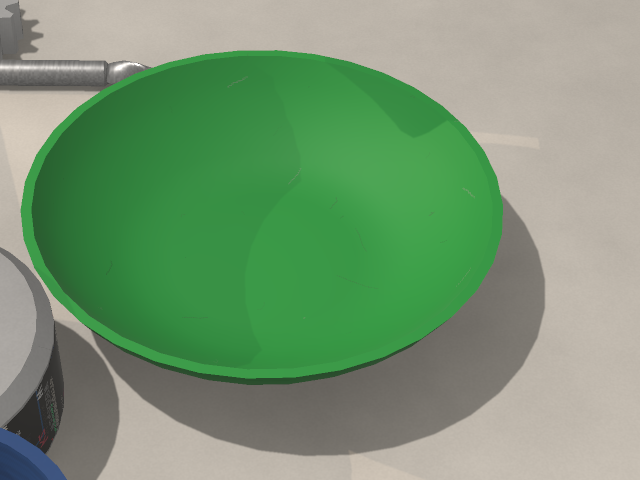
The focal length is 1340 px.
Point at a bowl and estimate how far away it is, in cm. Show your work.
Location: (262, 216)
Endpoints: (21, 217), (502, 217)
Apparent size = 502 − 21 = 481 px
Physical size ≈ 13.6 cm
Distance = focal length × physical size / apparent size = 1340 × 13.6 / 481 = 37.9 cm
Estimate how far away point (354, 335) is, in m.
0.381
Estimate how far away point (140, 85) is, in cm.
42.4
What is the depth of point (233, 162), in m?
0.432
